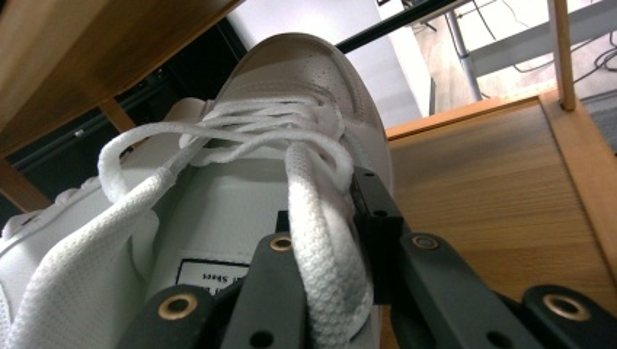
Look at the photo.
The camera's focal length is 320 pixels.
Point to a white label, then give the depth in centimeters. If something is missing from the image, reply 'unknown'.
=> (207, 275), 10.4 cm
